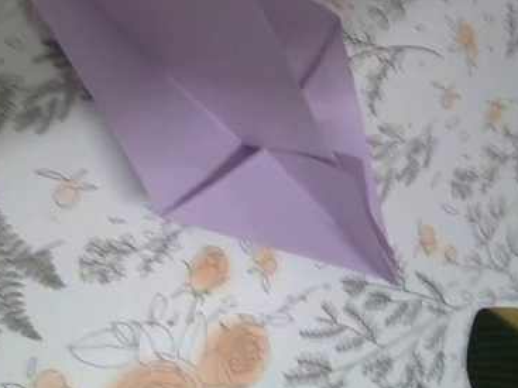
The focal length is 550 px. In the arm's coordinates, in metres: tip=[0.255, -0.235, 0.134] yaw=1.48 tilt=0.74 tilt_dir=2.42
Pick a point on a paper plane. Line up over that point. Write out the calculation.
Paper plane: pixel (208, 85)
Where the gripper would land: (64, 268)
Gap right in the image ≈ 0.054 m
Gap up in the image ≈ 0.070 m
Image right, in the arm's axes = (cos(yaw), sin(yaw)) = (cos(1.48), sin(1.48)) = (0.091, 0.996)
Image up, in the arm's axes = (-sin(yaw), cos(yaw)) = (-0.996, 0.091)
Move = gap right × image right + gap up × image up = 0.054 × (0.091, 0.996) + 0.070 × (-0.996, 0.091) = (-0.065, 0.060) m
New position = tip + move = (0.255, -0.235) + (-0.065, 0.060) = (0.190, -0.175) m
Length of the move = √((-0.065)² + 0.060²) = 0.088 m
Lined up already (within 0.02 m)? 0.088 ≥ 0.02, so no
